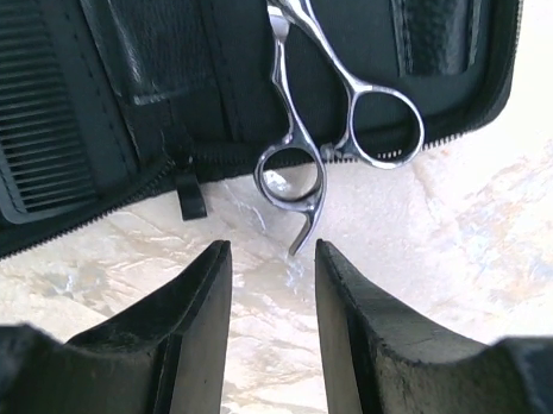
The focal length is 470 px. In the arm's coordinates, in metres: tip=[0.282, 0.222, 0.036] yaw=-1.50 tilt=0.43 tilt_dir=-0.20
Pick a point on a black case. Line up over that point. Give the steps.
Black case: at (81, 46)
Going straight down, the gripper lands at: (264, 210)
Offset right in the picture ≈ -0.052 m
Offset up in the picture ≈ 0.062 m
Picture right, in the arm's axes = (cos(yaw), sin(yaw)) = (cos(-1.50), sin(-1.50)) = (0.071, -0.997)
Picture up, in the arm's axes = (-sin(yaw), cos(yaw)) = (0.997, 0.071)
Move = offset right × picture right + offset up × picture up = -0.052 × (0.071, -0.997) + 0.062 × (0.997, 0.071) = (0.058, 0.056) m
New position = tip + move = (0.282, 0.222) + (0.058, 0.056) = (0.340, 0.278) m
Distance to move = √(0.058² + 0.056²) = 0.081 m
Lined up before the move (within 0.02 m)? 0.081 ≥ 0.02, so no
